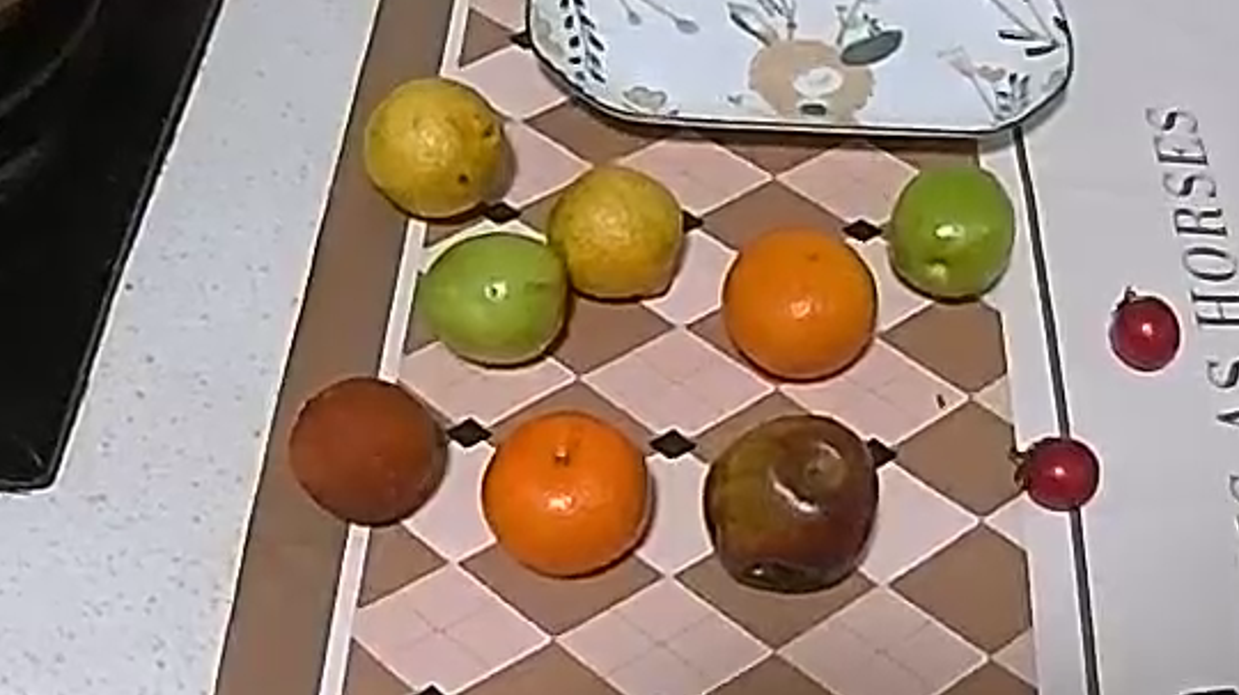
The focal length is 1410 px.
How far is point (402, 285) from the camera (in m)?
0.629
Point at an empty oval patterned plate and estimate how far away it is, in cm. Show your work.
Pixel: (797, 24)
Edges: (523, 14), (1076, 39)
Apparent span = √((1076 - 523)² + (39 - 14)²) = 554 px
Actual span ≈ 28.7 cm
Depth = focal length · actual span / apparent span = 1410 · 28.7 / 554 = 73.0 cm
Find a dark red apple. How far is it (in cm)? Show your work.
Pixel: (792, 501)
Edges: (791, 414), (791, 592)
Apparent span = 592 - 414 = 178 px
Actual span ≈ 6.7 cm
Depth = focal length · actual span / apparent span = 1410 · 6.7 / 178 = 53.1 cm
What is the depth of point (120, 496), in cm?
56.6
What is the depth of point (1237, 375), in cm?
58.1
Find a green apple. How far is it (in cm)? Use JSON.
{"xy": [953, 230], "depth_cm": 58.4}
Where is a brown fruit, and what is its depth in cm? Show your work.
Pixel: (368, 448)
Edges: (299, 413), (435, 489)
Apparent span = √((435 - 299)² + (489 - 413)²) = 156 px
Actual span ≈ 6.0 cm
Depth = focal length · actual span / apparent span = 1410 · 6.0 / 156 = 54.2 cm
